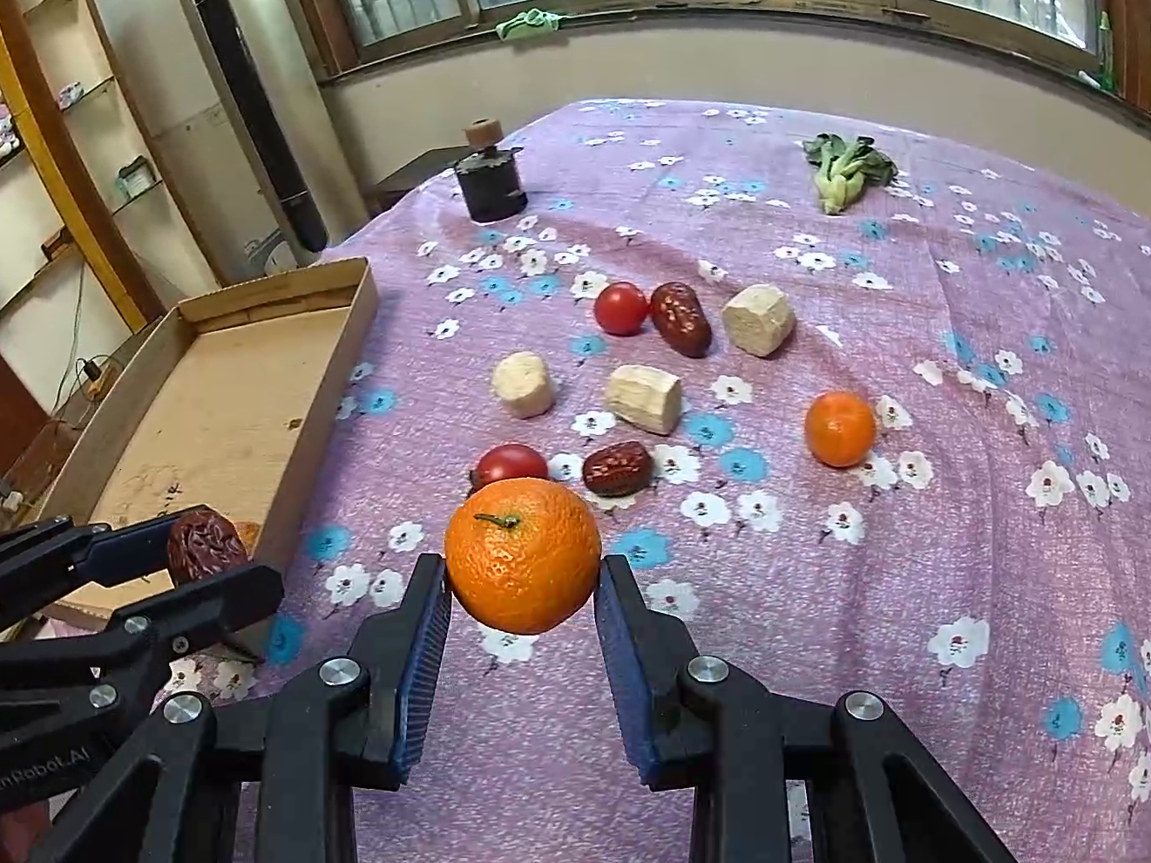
On screen, is the date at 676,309 positioned down or up compared with the orange at 521,545?
up

With the gripper camera view in mind, would the orange at 521,545 be narrower than 2 centimetres?
no

camera-relative depth of the cardboard tray at 221,415 versus the orange at 521,545: closer or farther?
farther

The orange at 521,545 is the target. Which way does the cardboard tray at 221,415 have to move in the image to reach it, right or left?
right

Image-space vertical direction needed to move the orange at 521,545 onto the cardboard tray at 221,415: up or down?
up

With respect to the orange at 521,545, where is the date in depth from the camera: farther or closer?
farther

